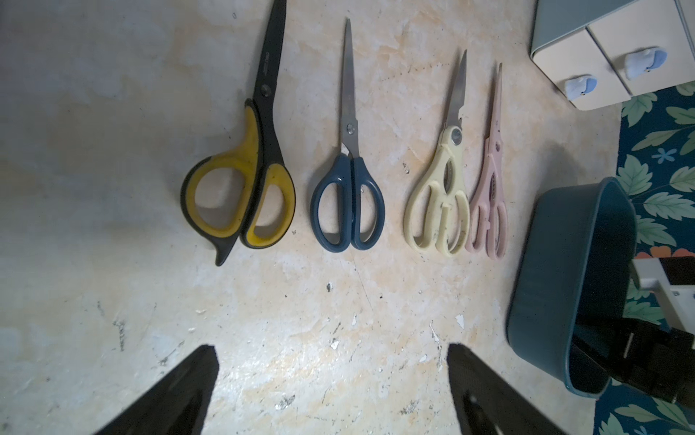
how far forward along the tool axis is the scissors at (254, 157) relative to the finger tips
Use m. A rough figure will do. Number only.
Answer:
0.09
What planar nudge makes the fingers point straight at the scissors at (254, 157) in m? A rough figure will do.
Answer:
left by 0.05 and up by 0.05
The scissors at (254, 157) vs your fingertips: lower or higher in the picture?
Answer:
higher
